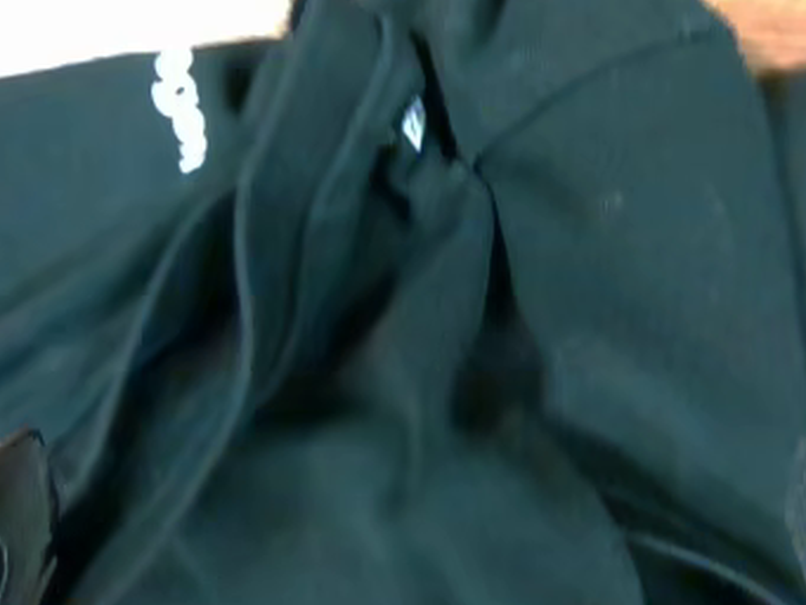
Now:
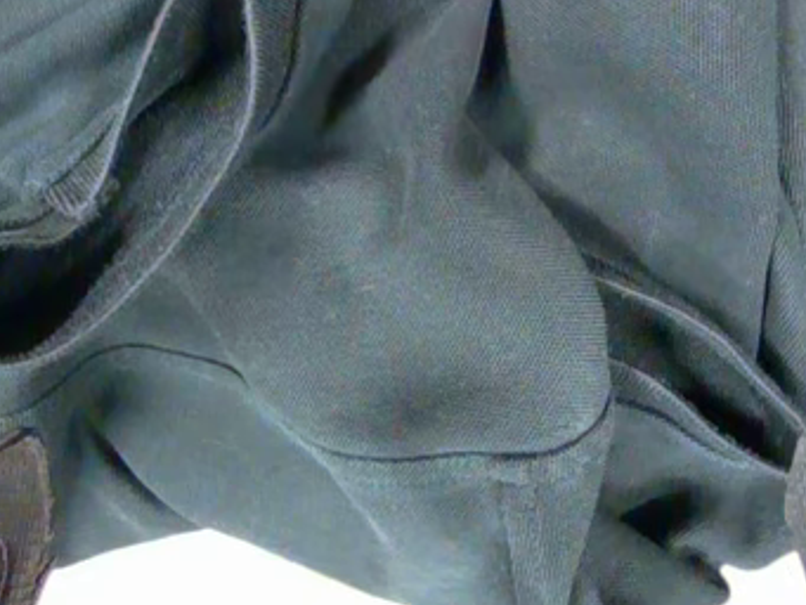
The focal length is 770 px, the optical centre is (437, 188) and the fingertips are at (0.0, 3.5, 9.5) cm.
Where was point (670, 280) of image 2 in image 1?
[708, 517]
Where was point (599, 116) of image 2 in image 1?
[614, 350]
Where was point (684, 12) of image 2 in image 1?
[690, 247]
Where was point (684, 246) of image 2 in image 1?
[720, 482]
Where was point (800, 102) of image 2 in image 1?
out of view
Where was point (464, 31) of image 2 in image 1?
[466, 272]
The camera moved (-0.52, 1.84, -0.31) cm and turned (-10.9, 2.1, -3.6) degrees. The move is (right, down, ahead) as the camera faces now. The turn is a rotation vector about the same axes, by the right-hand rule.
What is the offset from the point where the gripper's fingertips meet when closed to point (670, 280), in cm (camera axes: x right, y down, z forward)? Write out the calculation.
In image 1: (708, 517)
Lens distortion: small
Corrected for the turn = (708, 517) rotated by (10.9, -2.1, 3.6) degrees = (646, 366)
Shift in y = 366 - 280 = 86 px
Pixels from centre = 366 - 188 = 178 px
Depth = (focal length * move down - pixels from centre * move ahead) / shift = (770 * 1.84 - 178 * (-0.31)) / 86 = (1416.8 - (-55.18)) / 86 = 1471.98 / 86 = 17.1 cm
Right of the camera = (x - centre x) * depth / focal length = (670 - 437) * 17.1 / 770 = 5.2 cm
Down from the camera = (y - centre y) * depth / focal length = (280 - 188) * 17.1 / 770 = 2.0 cm
From the fingertips = (right, down, depth) - fingertips = (5.2, 2.0, 17.1) - (0.0, 3.5, 9.5) = (5.2, -1.5, 7.6) cm
Would the fingertips close on that exact spot? no
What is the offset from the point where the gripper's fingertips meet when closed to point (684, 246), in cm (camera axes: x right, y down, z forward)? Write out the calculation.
In image 1: (720, 482)
Lens distortion: small
Corrected for the turn = (720, 482) rotated by (10.9, -2.1, 3.6) degrees = (661, 336)
Shift in y = 336 - 246 = 90 px
Pixels from centre = 336 - 188 = 148 px
Depth = (focal length * move down - pixels from centre * move ahead) / shift = (770 * 1.84 - 148 * (-0.31)) / 90 = (1416.8 - (-45.88)) / 90 = 1462.68 / 90 = 16.3 cm
Right of the camera = (x - centre x) * depth / focal length = (684 - 437) * 16.3 / 770 = 5.2 cm
Down from the camera = (y - centre y) * depth / focal length = (246 - 188) * 16.3 / 770 = 1.2 cm
From the fingertips = (right, down, depth) - fingertips = (5.2, 1.2, 16.3) - (0.0, 3.5, 9.5) = (5.2, -2.3, 6.8) cm
Would the fingertips close on that exact spot? no
